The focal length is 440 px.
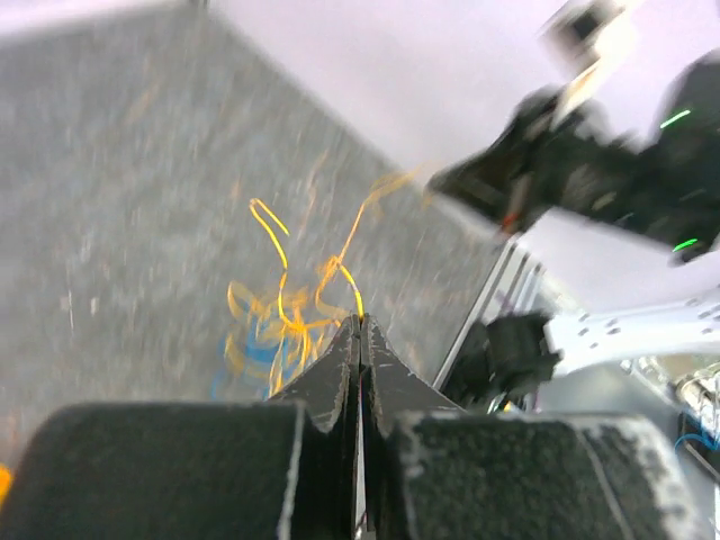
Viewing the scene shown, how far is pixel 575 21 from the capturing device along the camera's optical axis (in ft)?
0.863

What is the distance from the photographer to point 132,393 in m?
0.420

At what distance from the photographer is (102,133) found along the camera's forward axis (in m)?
0.548

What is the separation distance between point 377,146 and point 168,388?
527 mm

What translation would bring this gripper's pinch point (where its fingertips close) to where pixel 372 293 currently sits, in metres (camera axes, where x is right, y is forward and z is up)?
(0.010, 0.462, -0.011)

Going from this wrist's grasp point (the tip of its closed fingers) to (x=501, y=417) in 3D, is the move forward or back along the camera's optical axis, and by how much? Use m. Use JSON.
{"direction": "back", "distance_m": 0.116}

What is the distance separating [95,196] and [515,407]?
58.9 centimetres

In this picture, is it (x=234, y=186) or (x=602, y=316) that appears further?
(x=234, y=186)

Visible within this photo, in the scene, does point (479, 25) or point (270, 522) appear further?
point (479, 25)

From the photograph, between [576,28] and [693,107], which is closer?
[693,107]

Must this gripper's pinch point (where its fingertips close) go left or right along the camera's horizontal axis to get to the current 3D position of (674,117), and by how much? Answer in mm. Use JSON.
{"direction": "right", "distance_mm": 163}

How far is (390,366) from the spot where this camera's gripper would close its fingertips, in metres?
0.049

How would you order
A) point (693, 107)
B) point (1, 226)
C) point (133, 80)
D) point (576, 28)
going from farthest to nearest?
1. point (133, 80)
2. point (1, 226)
3. point (576, 28)
4. point (693, 107)

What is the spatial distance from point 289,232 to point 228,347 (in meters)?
0.185

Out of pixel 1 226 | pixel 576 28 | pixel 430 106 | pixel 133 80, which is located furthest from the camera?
pixel 430 106

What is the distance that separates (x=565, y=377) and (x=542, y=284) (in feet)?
0.575

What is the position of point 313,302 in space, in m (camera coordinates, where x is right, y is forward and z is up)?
(-0.068, 0.561, -0.039)

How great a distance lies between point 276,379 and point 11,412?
234 mm

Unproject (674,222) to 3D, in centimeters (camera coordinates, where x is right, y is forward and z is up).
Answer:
(19.3, 27.4, 3.1)

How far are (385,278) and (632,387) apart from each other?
49.1 centimetres

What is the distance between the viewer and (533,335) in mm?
495

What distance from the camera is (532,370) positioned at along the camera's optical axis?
1.575 feet

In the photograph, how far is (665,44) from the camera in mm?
540

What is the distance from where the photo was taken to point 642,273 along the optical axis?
727mm

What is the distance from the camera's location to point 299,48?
775mm

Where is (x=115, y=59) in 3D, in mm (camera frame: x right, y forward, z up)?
(-356, 616, 300)

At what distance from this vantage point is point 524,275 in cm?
78.2
